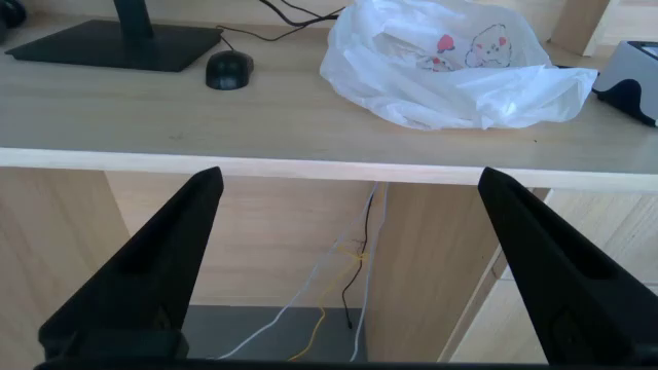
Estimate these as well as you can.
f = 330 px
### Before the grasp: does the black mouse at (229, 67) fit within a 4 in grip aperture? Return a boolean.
True

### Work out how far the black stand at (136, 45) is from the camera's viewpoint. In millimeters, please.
483

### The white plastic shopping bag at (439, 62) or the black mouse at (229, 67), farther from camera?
white plastic shopping bag

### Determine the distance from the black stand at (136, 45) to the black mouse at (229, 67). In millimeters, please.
197

